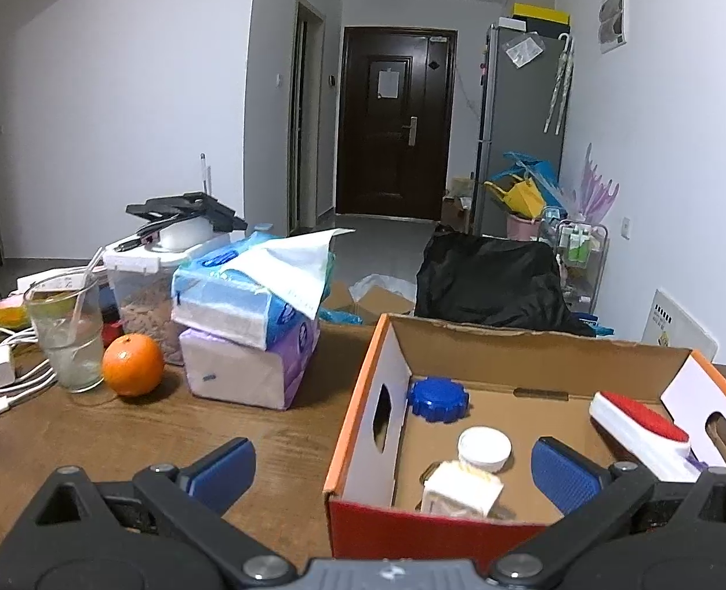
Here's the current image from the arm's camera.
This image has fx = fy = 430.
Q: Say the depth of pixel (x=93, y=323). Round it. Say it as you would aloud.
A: Fifteen inches.
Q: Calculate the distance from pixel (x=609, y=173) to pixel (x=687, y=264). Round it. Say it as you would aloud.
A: Thirty-three inches.
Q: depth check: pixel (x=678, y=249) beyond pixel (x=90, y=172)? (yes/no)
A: No.
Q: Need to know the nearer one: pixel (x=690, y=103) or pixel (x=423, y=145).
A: Pixel (x=690, y=103).
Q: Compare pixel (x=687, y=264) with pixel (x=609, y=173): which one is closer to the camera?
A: Pixel (x=687, y=264).
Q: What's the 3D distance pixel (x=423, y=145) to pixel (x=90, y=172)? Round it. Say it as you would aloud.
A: One hundred twenty-four inches.
